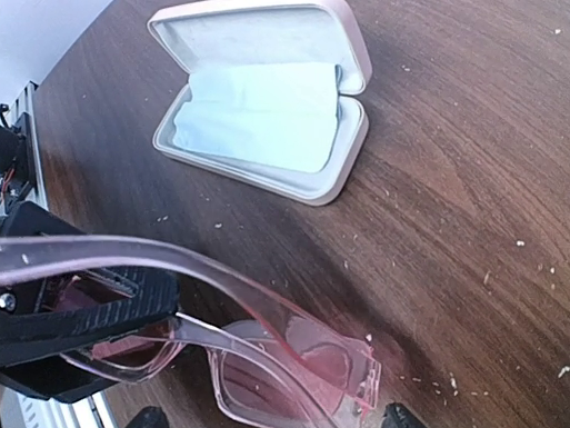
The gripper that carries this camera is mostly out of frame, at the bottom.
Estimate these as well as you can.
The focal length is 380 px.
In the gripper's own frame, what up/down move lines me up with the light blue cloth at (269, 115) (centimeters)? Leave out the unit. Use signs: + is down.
-5.6

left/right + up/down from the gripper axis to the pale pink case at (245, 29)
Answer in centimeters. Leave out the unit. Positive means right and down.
[-1.6, -11.3]

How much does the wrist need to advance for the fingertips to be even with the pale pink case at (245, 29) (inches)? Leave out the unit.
7.2

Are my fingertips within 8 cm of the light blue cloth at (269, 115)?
No

